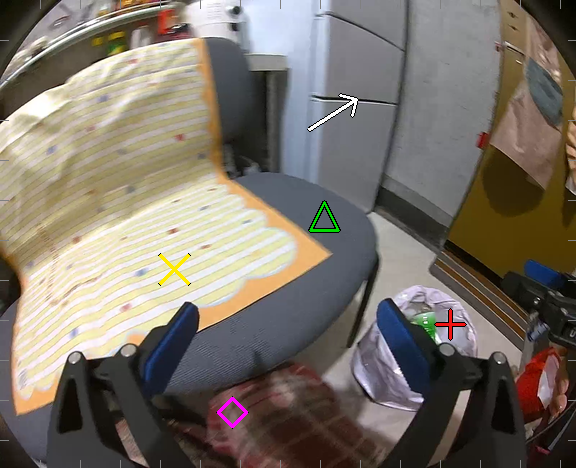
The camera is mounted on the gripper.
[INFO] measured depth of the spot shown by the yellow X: 0.264 meters
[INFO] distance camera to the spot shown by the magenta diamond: 0.177 meters
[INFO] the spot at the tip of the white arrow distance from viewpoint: 0.588 meters
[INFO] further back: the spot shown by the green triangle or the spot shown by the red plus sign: The spot shown by the red plus sign
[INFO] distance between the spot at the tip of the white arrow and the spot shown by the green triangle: 0.515 meters
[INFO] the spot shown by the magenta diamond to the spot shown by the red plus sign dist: 0.547 meters
